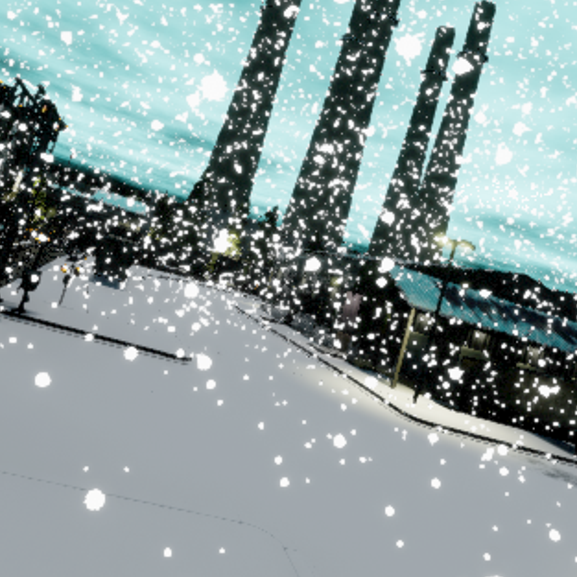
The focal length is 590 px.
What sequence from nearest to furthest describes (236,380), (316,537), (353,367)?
(316,537), (236,380), (353,367)

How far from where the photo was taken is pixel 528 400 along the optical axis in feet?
131

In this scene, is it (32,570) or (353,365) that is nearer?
(32,570)

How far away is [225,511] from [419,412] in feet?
73.6

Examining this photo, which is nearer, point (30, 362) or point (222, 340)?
point (30, 362)

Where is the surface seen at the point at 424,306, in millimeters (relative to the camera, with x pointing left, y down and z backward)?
(-8800, 897, -39829)

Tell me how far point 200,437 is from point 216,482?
9.91 ft

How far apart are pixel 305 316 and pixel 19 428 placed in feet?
147

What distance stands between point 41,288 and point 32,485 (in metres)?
27.3

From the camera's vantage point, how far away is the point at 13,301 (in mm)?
27943

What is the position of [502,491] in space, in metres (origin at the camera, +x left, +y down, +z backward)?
(-7.67, 7.09, -23.44)

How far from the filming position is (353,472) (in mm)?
19558

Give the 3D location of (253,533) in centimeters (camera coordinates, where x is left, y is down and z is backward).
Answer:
(73, 461, -1237)

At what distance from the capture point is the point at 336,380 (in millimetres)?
37206

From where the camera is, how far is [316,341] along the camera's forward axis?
53789mm

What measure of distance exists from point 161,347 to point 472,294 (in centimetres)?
2707

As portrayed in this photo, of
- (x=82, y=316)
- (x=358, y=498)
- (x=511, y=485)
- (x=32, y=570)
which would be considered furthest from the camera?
(x=82, y=316)

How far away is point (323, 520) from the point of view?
1497 centimetres

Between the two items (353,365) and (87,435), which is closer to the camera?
(87,435)

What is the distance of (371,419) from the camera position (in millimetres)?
28901

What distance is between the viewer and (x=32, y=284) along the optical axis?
26105 millimetres

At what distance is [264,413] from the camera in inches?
917

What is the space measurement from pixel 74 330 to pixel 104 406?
9441mm
